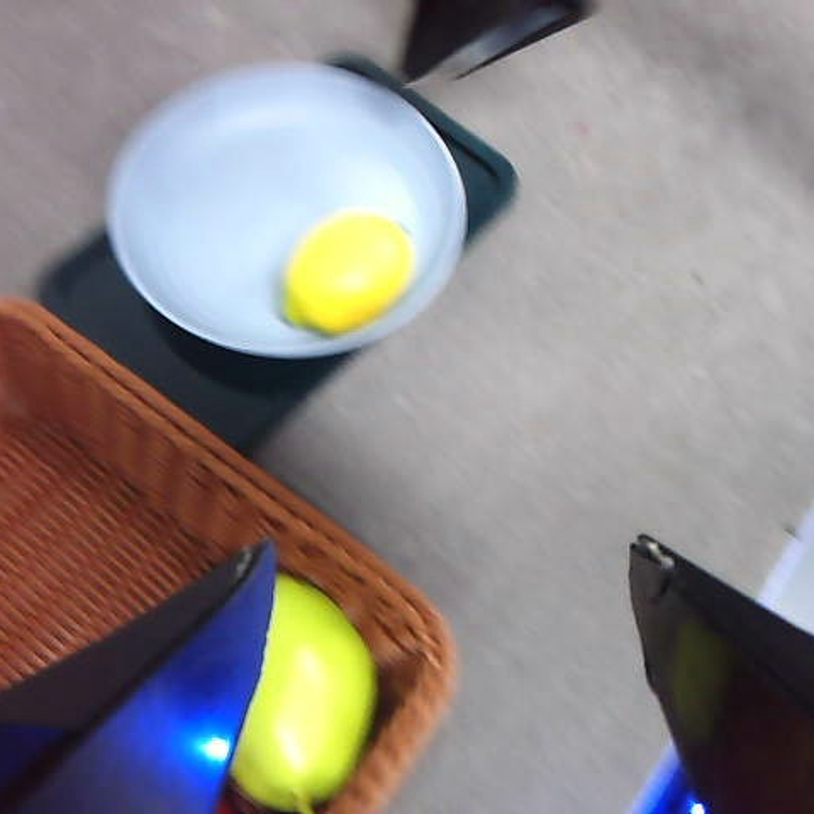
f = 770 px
Question: If the image were rotated by two quarter turns, would the black tray @ (233, 390) sit on the right or left?
Answer: right

Question: Starting a slow downward pan at the top of the picture, which would a viewer see before the other: the lemon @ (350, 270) or the green fruit @ (312, 704)?
Answer: the lemon

Question: Should a planner that only sees the left half of the picture be able to grasp the black tray @ (233, 390)?
Answer: yes

Question: If you slide a card upward over the picture from the bottom, which of the green fruit @ (312, 704) or the lemon disappears sooner?
Answer: the green fruit

Question: If a torch held at the camera lights two identical objects, which ends up lit more strongly, the lemon or the green fruit @ (312, 704)?
Answer: the green fruit

